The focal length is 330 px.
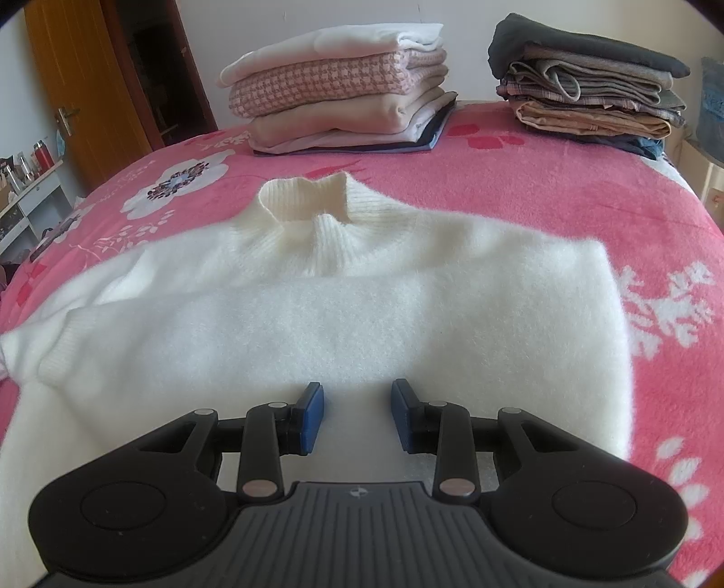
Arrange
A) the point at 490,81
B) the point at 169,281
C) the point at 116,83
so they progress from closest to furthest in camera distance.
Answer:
the point at 169,281 < the point at 490,81 < the point at 116,83

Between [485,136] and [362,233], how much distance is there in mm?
269

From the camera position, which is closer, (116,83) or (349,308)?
(349,308)

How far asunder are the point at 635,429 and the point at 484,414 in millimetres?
79

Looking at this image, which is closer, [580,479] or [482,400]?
[580,479]

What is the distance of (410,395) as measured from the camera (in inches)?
4.31

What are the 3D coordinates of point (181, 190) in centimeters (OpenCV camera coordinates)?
(-28.0, -18.9, 45.6)

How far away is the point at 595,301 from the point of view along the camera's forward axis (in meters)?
0.138

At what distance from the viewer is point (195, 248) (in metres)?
0.274

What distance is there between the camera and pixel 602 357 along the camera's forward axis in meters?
0.119

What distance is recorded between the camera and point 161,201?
0.443 metres

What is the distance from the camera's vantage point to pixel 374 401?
0.145m

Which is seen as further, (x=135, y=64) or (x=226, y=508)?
(x=135, y=64)

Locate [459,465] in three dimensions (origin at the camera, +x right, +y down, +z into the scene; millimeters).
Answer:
(21, 32, 63)

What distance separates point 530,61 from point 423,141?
0.176 m

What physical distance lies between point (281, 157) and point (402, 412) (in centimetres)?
44.5

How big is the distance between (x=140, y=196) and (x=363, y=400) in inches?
24.03

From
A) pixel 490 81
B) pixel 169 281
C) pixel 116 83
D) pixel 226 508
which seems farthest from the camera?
pixel 116 83

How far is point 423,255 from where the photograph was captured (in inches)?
8.05

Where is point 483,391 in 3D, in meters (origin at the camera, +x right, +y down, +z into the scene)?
(0.051, 0.033, 0.130)

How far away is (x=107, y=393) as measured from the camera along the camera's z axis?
186 millimetres

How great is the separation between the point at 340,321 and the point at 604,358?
0.131 meters

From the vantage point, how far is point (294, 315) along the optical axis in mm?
180
